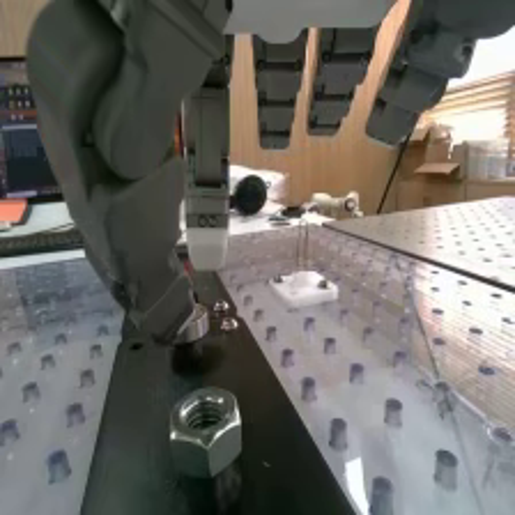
What is the distance between the camera and the black strip? -> Approximately 10.9 cm.
Depth comparison between the small white block and the hex nut: which is farther? -> The small white block.
Looking at the hex nut, how wide is it? -> Approximately 1.8 cm.
